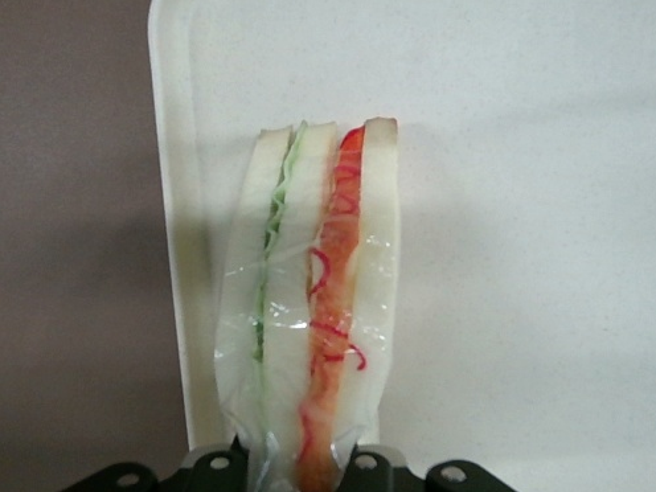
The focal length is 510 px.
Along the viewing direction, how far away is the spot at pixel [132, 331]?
21.5 centimetres
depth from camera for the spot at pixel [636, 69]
17.5 centimetres
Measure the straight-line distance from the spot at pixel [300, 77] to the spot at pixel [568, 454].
17.9 centimetres
